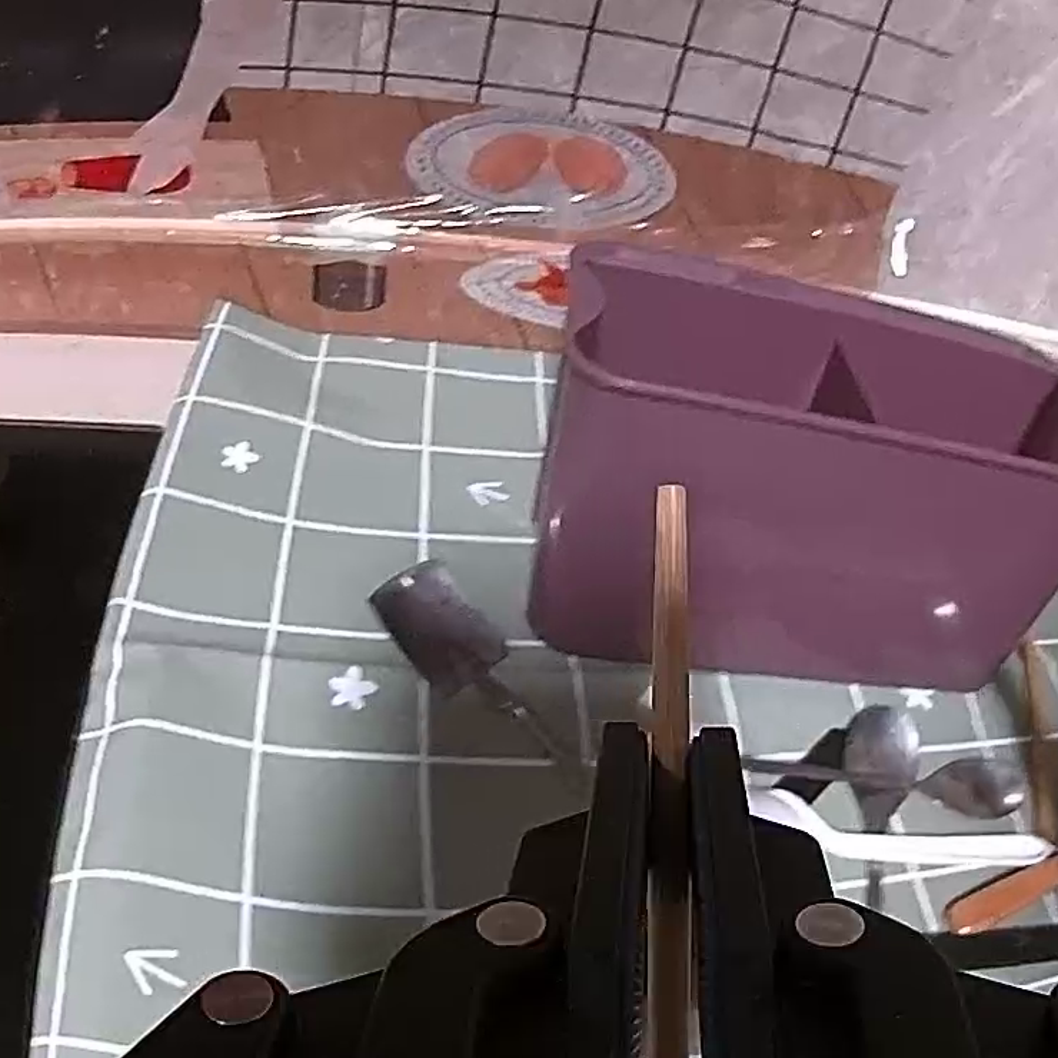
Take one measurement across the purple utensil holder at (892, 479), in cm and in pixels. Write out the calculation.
Actual span ~ 13.4 cm
Opposite edges: (808, 677), (862, 299)
Span in pixels = sqrt((862 - 808)**2 + (677 - 299)**2) = 382 px
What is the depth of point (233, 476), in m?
0.296
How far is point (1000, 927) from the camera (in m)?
0.244
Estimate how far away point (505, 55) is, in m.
0.320
